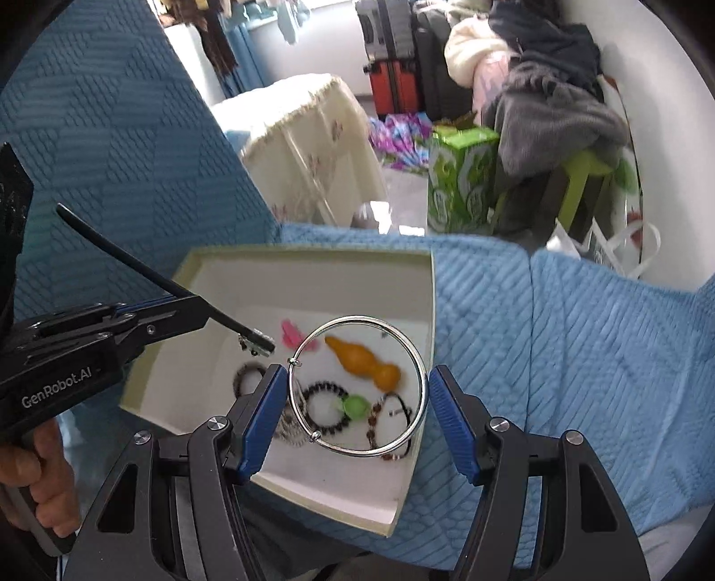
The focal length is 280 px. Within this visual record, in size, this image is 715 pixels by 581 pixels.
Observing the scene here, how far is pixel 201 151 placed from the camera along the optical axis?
0.25 m

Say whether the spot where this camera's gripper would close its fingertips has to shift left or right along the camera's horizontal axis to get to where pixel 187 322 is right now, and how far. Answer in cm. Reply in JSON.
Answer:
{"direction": "left", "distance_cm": 9.2}

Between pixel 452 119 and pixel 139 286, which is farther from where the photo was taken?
pixel 452 119

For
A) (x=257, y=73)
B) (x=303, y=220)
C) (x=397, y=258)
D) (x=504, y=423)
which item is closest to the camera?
(x=504, y=423)

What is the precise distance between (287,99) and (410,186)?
27.77 inches

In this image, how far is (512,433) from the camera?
0.214ft

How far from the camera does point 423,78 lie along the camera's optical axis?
1001mm

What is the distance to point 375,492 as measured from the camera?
197 mm

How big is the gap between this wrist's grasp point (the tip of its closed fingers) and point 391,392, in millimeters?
128

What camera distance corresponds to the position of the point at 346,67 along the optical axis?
1.57 m

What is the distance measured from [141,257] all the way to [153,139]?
12.7 cm

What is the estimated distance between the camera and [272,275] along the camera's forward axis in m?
0.26

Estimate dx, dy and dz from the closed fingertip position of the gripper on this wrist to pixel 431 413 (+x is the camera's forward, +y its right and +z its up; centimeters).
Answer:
(9.6, 6.7, -6.6)

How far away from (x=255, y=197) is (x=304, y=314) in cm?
18.4

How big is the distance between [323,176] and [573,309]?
0.55 m

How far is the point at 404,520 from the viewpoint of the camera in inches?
6.89

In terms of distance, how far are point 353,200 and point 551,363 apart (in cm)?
70.0

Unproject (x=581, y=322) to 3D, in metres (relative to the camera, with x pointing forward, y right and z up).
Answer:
(0.230, 0.255, -0.027)

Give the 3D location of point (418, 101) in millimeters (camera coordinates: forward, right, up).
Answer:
(1170, 340, 1063)

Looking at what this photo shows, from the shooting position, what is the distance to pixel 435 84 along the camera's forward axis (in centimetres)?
98.6

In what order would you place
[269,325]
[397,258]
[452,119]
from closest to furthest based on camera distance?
[397,258]
[269,325]
[452,119]

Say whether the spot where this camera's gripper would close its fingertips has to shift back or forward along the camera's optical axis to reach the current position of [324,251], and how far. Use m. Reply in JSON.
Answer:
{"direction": "forward", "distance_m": 0.083}

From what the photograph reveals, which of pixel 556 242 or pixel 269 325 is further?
pixel 556 242

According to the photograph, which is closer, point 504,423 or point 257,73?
point 504,423

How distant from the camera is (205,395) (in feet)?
0.89

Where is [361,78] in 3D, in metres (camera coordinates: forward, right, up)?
(1.641, 0.050, 1.722)

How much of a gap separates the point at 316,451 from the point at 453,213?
73.5 cm
